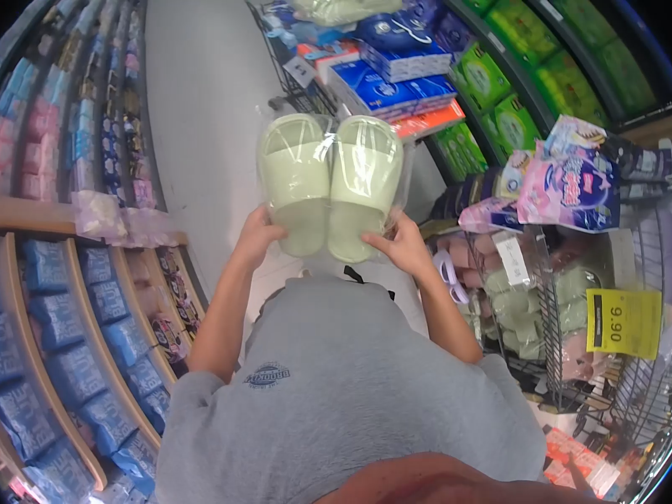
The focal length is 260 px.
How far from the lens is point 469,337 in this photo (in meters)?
0.401

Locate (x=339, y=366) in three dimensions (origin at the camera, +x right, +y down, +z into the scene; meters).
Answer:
(0.005, 0.120, 0.255)

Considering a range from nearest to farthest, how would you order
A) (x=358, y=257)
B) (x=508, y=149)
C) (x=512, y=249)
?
1. (x=358, y=257)
2. (x=512, y=249)
3. (x=508, y=149)

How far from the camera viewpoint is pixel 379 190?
34.3cm

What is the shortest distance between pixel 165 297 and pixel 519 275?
1292 mm

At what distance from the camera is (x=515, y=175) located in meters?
0.606

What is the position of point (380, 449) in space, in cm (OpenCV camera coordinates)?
(3.7, 15.5, 15.9)

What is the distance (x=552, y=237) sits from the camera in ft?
2.080

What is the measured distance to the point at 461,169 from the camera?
1.329 metres

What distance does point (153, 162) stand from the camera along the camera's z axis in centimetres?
130.7

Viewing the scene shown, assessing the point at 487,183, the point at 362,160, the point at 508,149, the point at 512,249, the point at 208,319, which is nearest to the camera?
the point at 362,160

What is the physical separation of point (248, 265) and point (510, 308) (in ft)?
2.803

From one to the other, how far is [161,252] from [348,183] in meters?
1.186

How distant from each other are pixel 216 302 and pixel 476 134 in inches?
57.66

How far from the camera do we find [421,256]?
1.305 ft

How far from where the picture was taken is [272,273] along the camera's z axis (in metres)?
1.381

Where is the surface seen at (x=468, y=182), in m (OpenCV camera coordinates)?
(0.558, -0.297, 0.963)

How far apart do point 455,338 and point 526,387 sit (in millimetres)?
679

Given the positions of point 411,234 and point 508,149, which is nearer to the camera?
point 411,234

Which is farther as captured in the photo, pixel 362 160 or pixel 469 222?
pixel 469 222

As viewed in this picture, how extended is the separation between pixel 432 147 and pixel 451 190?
0.514m

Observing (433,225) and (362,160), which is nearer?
(362,160)

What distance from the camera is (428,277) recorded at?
15.65 inches
